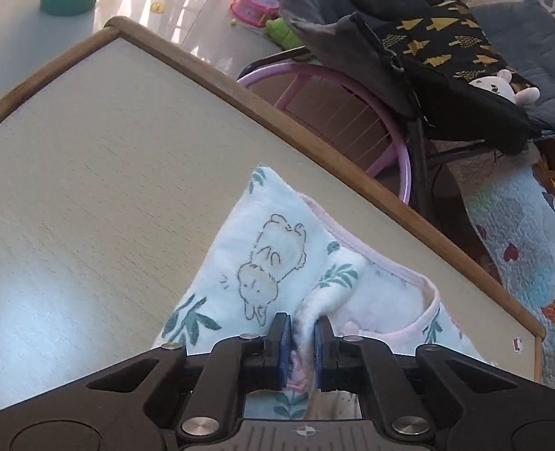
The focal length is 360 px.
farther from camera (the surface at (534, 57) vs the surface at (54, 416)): The surface at (534, 57).
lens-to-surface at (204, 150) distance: 245 millimetres.
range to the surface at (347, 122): 636 millimetres.
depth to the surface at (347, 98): 602 millimetres.
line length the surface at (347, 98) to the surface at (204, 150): 437 millimetres.
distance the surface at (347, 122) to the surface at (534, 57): 593 millimetres.
